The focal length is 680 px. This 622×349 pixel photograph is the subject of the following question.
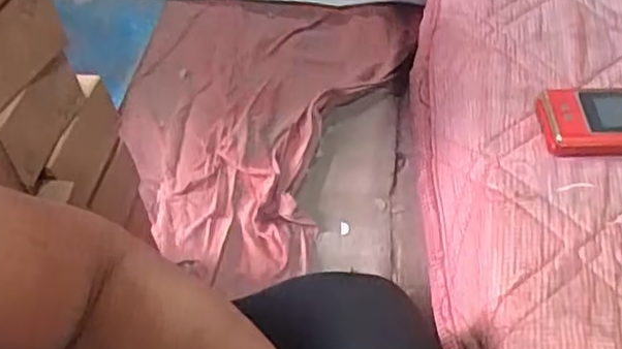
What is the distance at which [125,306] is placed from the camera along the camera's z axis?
0.320 m

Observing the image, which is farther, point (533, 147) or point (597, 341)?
point (533, 147)

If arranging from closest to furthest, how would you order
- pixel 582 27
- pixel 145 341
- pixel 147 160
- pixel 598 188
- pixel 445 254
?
1. pixel 145 341
2. pixel 598 188
3. pixel 445 254
4. pixel 582 27
5. pixel 147 160

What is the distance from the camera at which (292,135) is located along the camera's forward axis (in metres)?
1.075

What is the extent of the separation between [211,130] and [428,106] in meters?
0.565

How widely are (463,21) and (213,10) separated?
0.746 metres

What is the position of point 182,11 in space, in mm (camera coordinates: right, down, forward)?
(-232, -298, 1259)

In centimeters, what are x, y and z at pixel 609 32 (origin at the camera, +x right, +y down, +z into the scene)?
(25.3, -12.1, 54.9)

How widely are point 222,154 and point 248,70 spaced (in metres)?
0.215

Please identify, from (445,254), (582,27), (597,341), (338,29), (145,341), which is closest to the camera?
(145,341)

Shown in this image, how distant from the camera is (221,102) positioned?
1.120m

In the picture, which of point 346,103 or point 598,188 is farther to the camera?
point 346,103

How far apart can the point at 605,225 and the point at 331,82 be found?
755mm

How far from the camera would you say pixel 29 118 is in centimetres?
64.4

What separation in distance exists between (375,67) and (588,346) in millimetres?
816

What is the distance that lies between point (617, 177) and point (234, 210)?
2.085 feet

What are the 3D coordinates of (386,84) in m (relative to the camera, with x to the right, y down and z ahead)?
(0.128, -0.151, 1.121)

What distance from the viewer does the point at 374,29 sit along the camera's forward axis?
120.9cm

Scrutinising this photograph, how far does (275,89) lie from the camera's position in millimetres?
1183

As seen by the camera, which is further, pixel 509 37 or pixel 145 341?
pixel 509 37

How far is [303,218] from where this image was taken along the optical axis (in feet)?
3.250

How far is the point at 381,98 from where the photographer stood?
3.632 ft

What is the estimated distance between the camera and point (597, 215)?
0.436 meters
